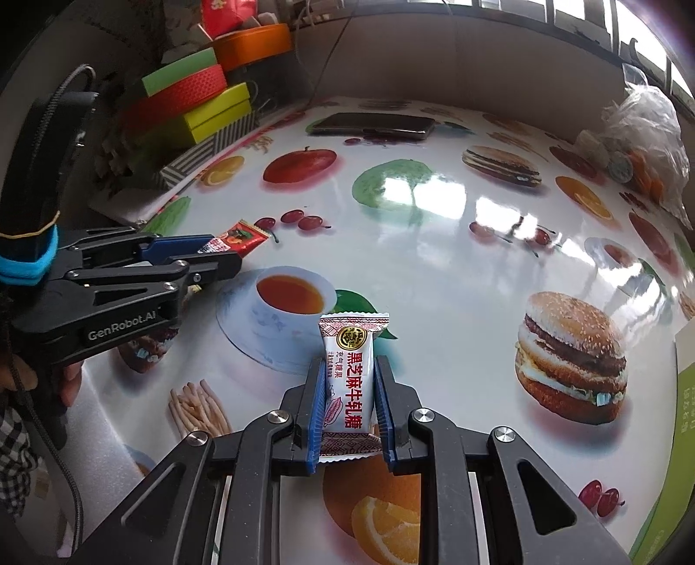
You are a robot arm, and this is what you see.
<question>Let me know the depth of the spot at pixel [531, 340]. Answer in inches. No need to be exact.</question>
<answer>5 in</answer>
<question>How long would a straight line from the spot at pixel [349, 170] to the spot at pixel [259, 341] be? Answer in inches. No need to be exact.</question>
<answer>7 in</answer>
<question>quick q: the spot at pixel [353, 473] under 8 in from the cam? Yes or no?</question>
<answer>Yes</answer>
<question>How far into the scene is the spot at pixel [259, 341], counting from the camera? Answer in inches. No need to be exact.</question>
<answer>6 in</answer>
<question>How far is the spot at pixel [349, 458] to the spot at pixel [532, 394]? Answer in inches. No need to be exact.</question>
<answer>4 in</answer>
<question>What's the camera's distance to the spot at pixel [532, 394]? Answer in inches. No need to be exact.</question>
<answer>4 in</answer>
<question>I'm trying to tell which is farther from the camera, the spot at pixel [349, 170] or the spot at pixel [349, 458].</question>
<answer>The spot at pixel [349, 170]</answer>
<question>How much distance lies between the spot at pixel [156, 198] and the spot at pixel [531, 340], point to point? Answer in inches. No need to be exact.</question>
<answer>19 in</answer>
